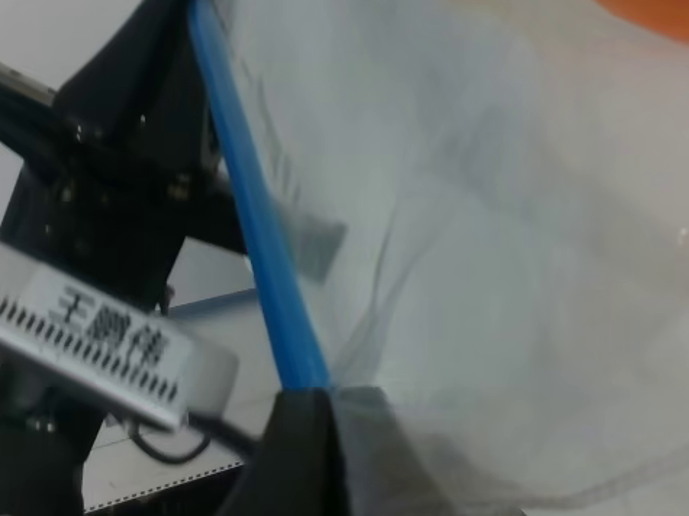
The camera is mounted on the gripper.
Question: what depth is the point at (438, 509) at
Answer: Somewhere near 8.7 cm.

Question: what depth is the point at (325, 447) at
Answer: Somewhere near 9.9 cm.

Question: what depth is the point at (331, 409) at
Answer: Somewhere near 10.8 cm.

Question: what depth is the point at (303, 502) at
Answer: Somewhere near 8.8 cm.

Question: what depth is the point at (322, 408) at
Answer: Somewhere near 10.9 cm.

Question: what depth is the point at (192, 481) at
Answer: Somewhere near 140.0 cm.

Question: Camera-to-point at (206, 509) range?
Answer: Depth: 134.5 cm.

